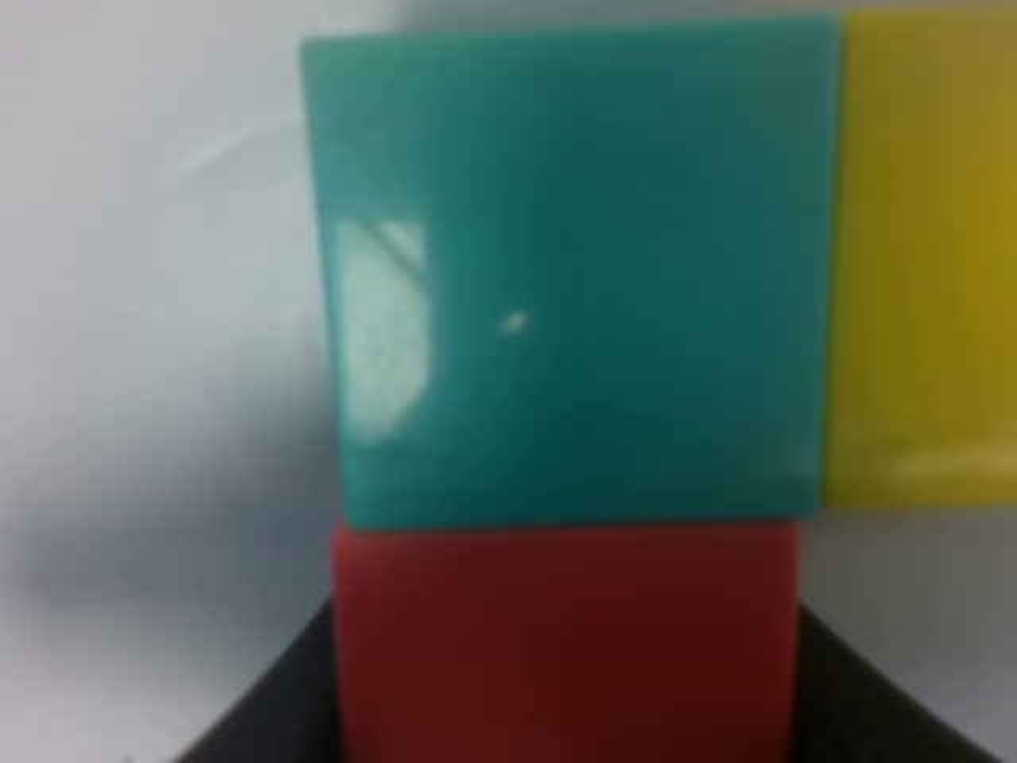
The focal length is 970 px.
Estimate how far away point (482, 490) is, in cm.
9.6
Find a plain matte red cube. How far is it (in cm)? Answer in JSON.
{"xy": [583, 644], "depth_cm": 9.9}
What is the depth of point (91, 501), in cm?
11.9
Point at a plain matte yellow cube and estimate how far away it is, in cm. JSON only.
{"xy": [924, 350], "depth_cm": 9.8}
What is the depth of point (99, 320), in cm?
11.3
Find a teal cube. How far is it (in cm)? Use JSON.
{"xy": [574, 221], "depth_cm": 9.0}
